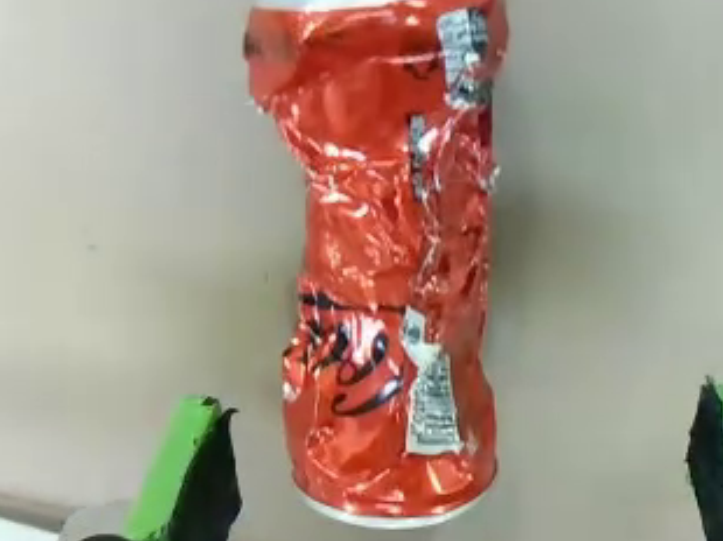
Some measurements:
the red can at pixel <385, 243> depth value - 0.180 m.
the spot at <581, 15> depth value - 0.204 m.
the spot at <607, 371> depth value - 0.237 m.
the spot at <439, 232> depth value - 0.179 m.
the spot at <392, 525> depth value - 0.188 m.
